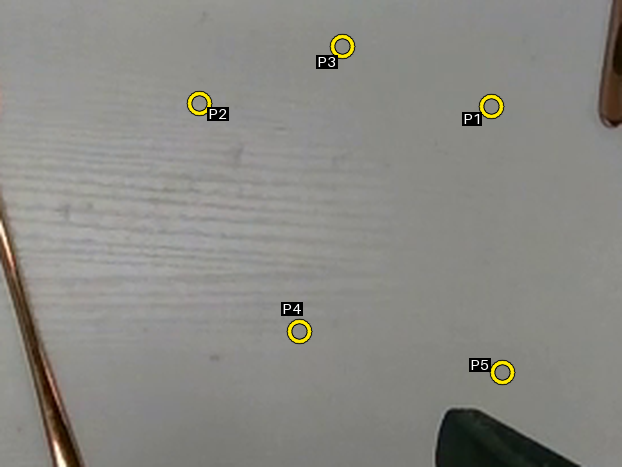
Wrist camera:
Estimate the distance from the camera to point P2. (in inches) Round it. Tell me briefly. Estimated at 13 in.
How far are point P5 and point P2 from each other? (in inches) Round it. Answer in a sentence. My estimate is 6 in.
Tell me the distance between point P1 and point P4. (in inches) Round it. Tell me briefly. Around 4 in, point to point.
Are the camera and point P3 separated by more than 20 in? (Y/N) N
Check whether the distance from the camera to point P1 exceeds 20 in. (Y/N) N
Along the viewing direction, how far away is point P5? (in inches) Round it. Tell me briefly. 13 in from the camera.
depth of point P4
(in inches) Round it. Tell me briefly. Roughly 13 in from the viewpoint.
